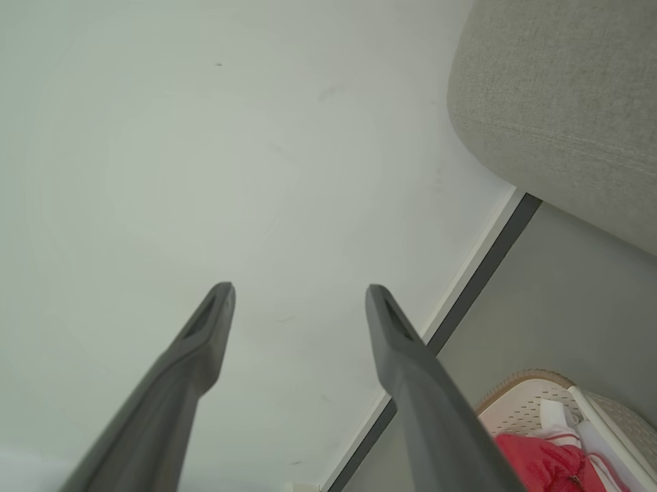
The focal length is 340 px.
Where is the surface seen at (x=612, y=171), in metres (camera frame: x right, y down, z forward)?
(0.171, -0.045, 0.209)

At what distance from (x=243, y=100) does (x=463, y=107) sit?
30.4 centimetres

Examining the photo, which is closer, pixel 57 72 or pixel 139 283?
pixel 57 72

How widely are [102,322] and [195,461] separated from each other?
503mm

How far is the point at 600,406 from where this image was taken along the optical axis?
0.326 m

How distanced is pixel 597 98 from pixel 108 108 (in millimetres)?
556

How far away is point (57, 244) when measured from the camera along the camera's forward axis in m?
0.542

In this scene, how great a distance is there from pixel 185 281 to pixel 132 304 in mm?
121

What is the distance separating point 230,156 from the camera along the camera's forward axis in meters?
0.526

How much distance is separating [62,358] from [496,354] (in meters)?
0.881

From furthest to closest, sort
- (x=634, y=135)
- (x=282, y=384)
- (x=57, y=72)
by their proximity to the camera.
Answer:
1. (x=282, y=384)
2. (x=57, y=72)
3. (x=634, y=135)

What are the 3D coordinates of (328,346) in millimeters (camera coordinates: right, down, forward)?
(0, 224, 724)

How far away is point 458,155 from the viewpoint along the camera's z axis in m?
0.577

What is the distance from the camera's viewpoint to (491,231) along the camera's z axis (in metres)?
0.640

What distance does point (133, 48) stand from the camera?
1.465ft

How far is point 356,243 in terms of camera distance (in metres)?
0.623

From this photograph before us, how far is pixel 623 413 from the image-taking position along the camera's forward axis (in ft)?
1.152

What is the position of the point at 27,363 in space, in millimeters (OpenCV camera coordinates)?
(-648, 252, 639)

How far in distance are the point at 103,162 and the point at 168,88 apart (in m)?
0.156

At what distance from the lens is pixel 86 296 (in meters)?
0.593

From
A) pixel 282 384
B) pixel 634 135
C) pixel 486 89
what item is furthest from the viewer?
pixel 282 384

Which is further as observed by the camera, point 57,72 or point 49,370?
point 49,370

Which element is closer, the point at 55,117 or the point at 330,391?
the point at 55,117
